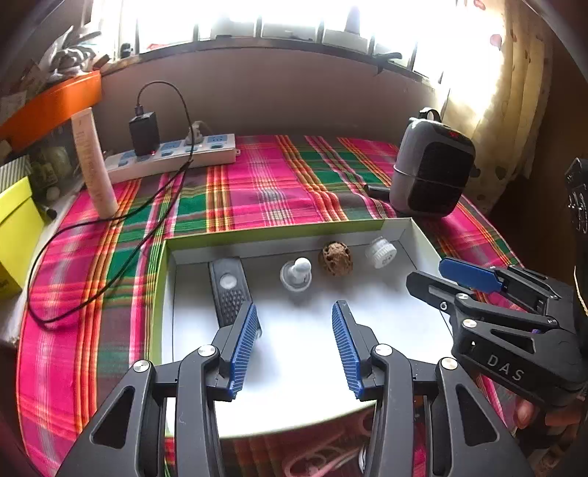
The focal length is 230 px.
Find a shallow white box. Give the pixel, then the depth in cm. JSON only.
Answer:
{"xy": [279, 235], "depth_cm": 19.1}

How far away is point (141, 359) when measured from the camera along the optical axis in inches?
5.04

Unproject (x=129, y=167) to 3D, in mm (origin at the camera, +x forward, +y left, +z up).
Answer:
(269, 258, 128)

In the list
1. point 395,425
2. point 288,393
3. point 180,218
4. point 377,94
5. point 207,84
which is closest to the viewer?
point 395,425

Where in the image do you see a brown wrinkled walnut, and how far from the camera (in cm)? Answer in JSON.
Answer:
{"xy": [335, 258], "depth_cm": 18.2}

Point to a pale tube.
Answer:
(94, 161)

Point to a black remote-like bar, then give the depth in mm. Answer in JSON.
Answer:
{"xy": [230, 290], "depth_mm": 154}

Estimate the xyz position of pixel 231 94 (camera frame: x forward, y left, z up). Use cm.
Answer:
(39.6, 13.5, 33.9)

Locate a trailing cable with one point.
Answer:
(126, 264)

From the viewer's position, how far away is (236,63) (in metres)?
0.35

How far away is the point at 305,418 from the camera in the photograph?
119 mm

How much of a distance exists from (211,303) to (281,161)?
0.848ft

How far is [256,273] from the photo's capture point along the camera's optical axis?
19.2 cm

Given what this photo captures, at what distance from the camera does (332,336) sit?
0.16m

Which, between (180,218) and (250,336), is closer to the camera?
(250,336)

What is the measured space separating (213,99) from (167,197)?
0.964ft

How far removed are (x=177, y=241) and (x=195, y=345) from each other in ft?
0.28

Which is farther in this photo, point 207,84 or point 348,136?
point 348,136

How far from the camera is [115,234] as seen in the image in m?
0.20

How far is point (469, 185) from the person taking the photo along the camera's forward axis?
57.7 cm

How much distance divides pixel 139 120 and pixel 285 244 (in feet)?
0.99

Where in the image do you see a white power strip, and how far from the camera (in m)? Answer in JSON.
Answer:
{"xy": [173, 156], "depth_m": 0.288}

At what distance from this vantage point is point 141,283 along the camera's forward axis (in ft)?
0.56
